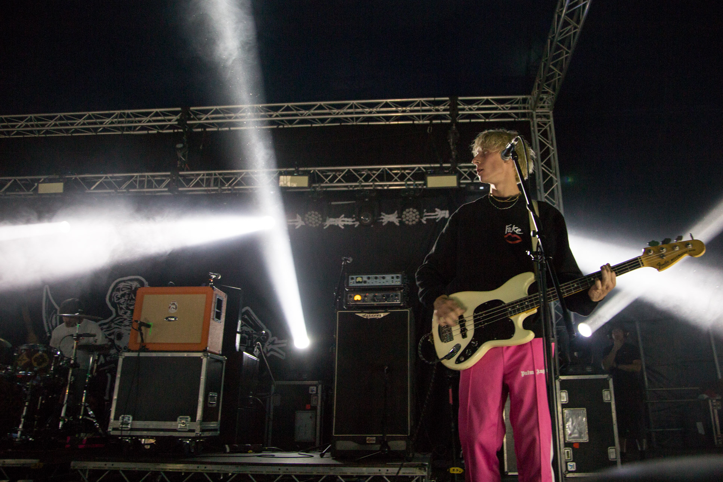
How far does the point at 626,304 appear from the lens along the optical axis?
22.3 feet

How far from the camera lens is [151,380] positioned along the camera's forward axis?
4.01 meters

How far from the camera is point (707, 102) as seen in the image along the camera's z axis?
5.79 meters

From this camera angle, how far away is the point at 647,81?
604 centimetres

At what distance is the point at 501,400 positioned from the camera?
1.95 m

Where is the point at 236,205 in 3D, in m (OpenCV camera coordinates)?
(-1.81, -0.51, 6.88)

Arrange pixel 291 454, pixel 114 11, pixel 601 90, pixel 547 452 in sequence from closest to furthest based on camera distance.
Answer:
pixel 547 452
pixel 291 454
pixel 114 11
pixel 601 90

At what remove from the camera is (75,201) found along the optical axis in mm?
6938

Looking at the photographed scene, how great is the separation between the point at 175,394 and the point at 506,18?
4928mm

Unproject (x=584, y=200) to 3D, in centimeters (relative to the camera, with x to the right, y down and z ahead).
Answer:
(307, -56, 655)

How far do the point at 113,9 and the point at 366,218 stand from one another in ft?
12.4

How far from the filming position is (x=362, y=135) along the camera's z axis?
6.80 m

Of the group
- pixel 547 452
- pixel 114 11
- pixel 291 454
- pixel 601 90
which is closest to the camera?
pixel 547 452

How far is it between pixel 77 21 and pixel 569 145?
6.28 metres

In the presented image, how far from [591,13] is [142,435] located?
6.04 m

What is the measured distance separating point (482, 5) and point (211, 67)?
316 cm

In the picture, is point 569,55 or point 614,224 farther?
point 614,224

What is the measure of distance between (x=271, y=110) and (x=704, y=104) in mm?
5617

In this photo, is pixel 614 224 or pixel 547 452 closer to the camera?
pixel 547 452

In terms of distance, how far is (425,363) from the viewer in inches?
227

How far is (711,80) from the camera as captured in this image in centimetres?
562

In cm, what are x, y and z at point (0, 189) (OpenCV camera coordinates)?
(-550, -78, 722)

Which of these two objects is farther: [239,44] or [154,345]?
[239,44]
